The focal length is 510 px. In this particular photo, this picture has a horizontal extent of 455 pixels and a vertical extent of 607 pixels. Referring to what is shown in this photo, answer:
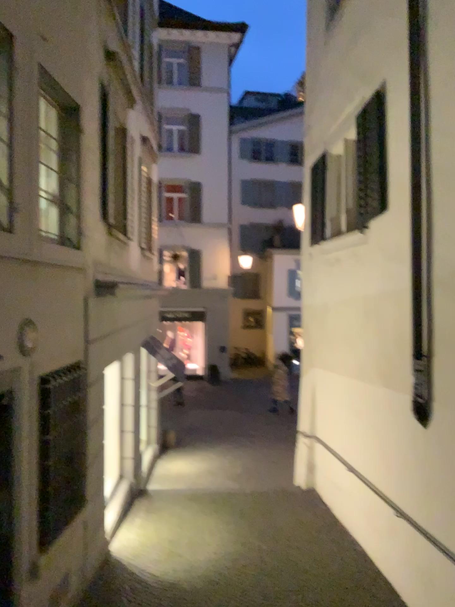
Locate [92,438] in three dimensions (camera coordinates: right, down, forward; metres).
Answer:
(-1.27, 1.34, 4.79)

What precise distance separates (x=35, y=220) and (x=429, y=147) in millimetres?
3272

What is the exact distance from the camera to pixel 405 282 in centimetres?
484

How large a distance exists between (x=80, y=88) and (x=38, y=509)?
145 inches

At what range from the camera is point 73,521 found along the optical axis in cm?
438

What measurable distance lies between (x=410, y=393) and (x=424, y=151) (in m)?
2.16

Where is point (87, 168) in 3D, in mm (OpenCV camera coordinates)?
(-1350, -1249, 4914)

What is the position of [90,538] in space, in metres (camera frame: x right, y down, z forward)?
(-1.30, 2.29, 4.80)

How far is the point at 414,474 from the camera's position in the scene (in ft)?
15.5

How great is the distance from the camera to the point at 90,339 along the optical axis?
16.1 feet

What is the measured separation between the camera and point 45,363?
390cm

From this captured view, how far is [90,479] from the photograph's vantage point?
475 cm

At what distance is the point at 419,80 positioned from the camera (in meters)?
4.43

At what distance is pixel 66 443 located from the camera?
4.22 m

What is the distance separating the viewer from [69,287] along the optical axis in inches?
171
